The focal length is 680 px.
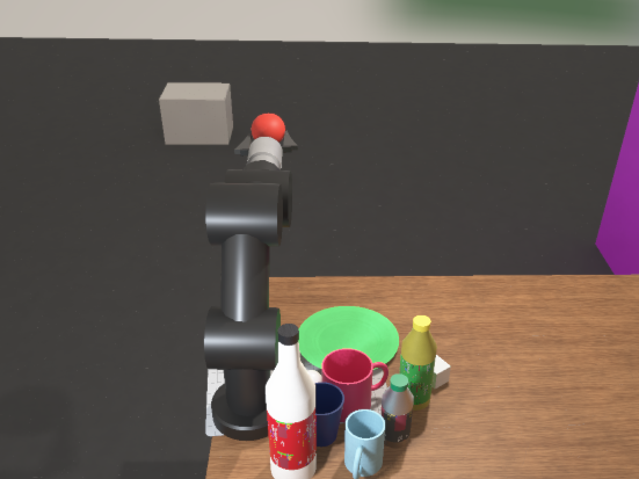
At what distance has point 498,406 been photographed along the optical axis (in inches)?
48.92

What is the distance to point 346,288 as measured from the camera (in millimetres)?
1556

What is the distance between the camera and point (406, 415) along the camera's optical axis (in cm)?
112.5

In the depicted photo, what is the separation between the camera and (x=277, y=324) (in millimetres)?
1127

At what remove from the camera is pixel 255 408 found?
1.179 metres

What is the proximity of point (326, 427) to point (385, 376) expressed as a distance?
16.8cm

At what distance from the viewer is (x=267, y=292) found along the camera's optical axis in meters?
1.129

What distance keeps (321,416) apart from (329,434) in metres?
0.057

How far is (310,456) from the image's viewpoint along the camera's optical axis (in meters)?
1.083

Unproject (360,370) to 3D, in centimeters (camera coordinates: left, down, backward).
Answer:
(-7.6, 24.5, -125.3)

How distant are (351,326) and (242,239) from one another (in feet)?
1.402

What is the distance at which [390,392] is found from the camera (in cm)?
111.8

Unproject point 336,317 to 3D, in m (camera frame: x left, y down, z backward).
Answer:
(-0.038, 0.168, -1.451)

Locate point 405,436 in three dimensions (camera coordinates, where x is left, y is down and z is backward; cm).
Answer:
(-14.8, 34.1, -115.5)

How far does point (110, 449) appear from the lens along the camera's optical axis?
2027mm
